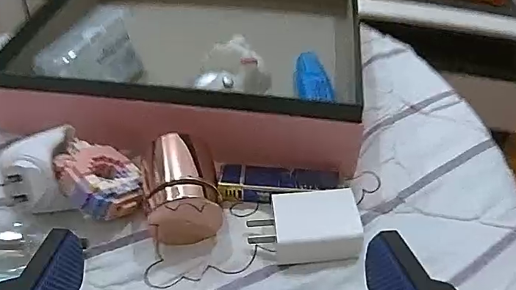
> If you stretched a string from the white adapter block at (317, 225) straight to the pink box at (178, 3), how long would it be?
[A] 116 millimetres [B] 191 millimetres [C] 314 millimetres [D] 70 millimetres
C
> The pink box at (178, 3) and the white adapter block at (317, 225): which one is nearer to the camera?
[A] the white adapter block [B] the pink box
A
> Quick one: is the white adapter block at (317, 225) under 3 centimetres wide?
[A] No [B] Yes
A
